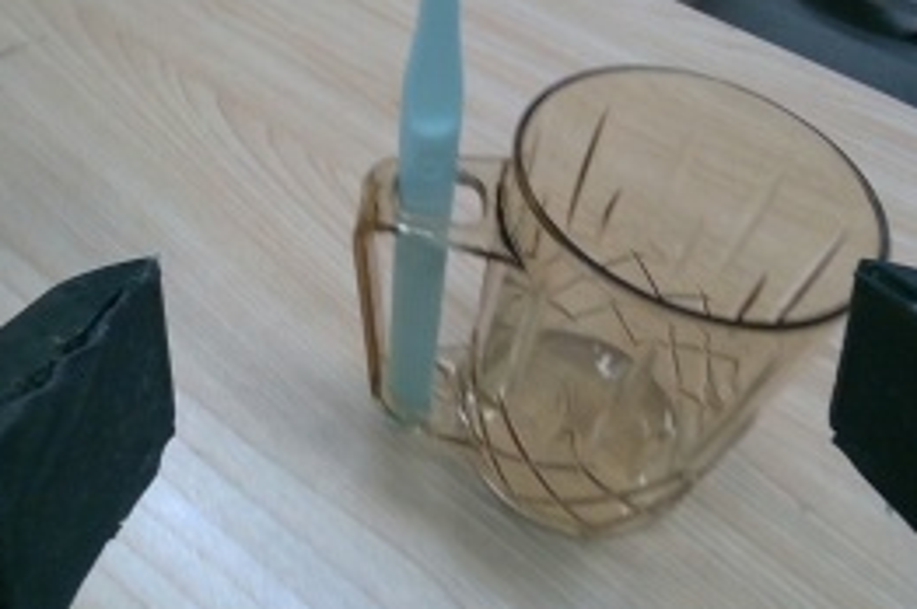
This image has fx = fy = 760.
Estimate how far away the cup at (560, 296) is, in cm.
19.9
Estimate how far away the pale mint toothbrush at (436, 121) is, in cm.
15.2
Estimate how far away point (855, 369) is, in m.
0.088
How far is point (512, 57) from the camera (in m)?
0.365
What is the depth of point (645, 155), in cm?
19.8
